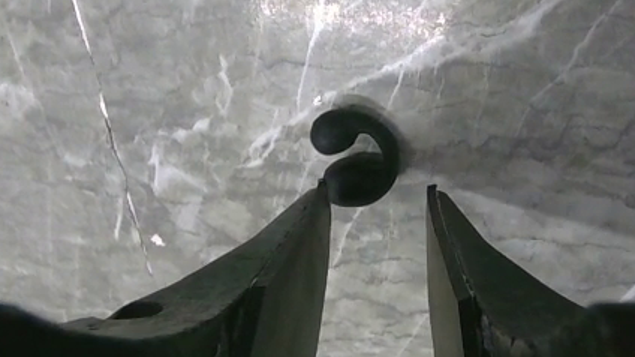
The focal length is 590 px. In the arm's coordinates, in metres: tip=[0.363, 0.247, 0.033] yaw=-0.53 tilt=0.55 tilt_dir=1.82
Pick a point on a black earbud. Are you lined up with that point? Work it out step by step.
Black earbud: at (358, 177)
Where the gripper would land: (398, 175)
Gap right in the picture: about -0.010 m
Gap up in the picture: about -0.001 m
Picture right, in the arm's axes = (cos(yaw), sin(yaw)) = (cos(-0.53), sin(-0.53)) = (0.863, -0.506)
Picture up, in the arm's axes = (-sin(yaw), cos(yaw)) = (0.506, 0.863)
Move = gap right * picture right + gap up * picture up = -0.010 * (0.863, -0.506) + (-0.001) * (0.506, 0.863) = (-0.009, 0.004) m
Target = tip + move = (0.363, 0.247) + (-0.009, 0.004) = (0.354, 0.251) m
Distance to move = sqrt((-0.009)^2 + 0.004^2) = 0.010 m
Lined up (within 0.02 m)? 0.010 < 0.02, so yes
